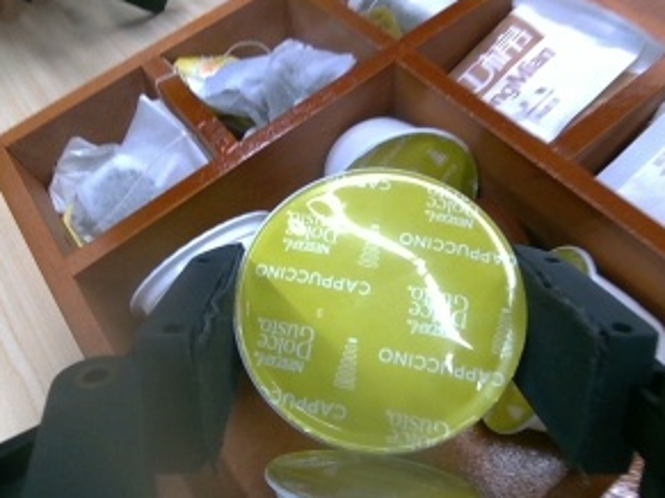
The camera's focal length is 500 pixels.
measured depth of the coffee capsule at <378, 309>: 8.7 centimeters
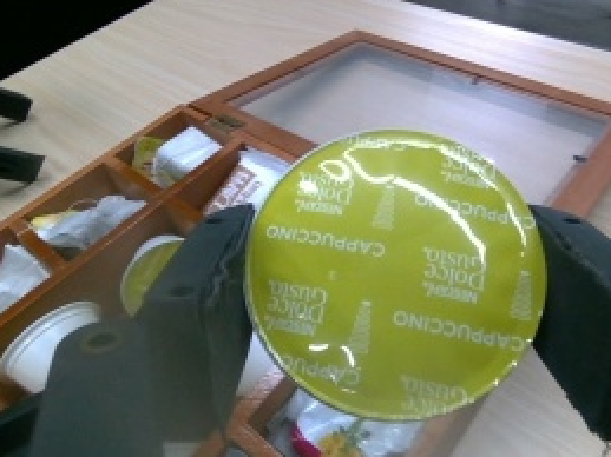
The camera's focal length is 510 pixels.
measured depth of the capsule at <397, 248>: 8.5 centimeters
